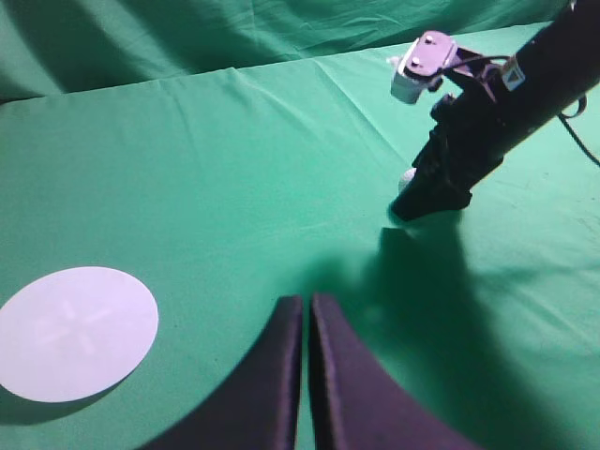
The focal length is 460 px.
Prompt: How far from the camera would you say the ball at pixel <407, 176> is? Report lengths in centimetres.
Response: 45 cm

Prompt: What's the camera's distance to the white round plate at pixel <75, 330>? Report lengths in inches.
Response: 14 in

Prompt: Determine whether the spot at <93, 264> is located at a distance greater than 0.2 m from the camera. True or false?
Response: true

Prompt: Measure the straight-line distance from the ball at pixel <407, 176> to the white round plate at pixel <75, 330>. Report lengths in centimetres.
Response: 32 cm

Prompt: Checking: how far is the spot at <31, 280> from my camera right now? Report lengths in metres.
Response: 0.40 m

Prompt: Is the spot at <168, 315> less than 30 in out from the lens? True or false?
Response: true

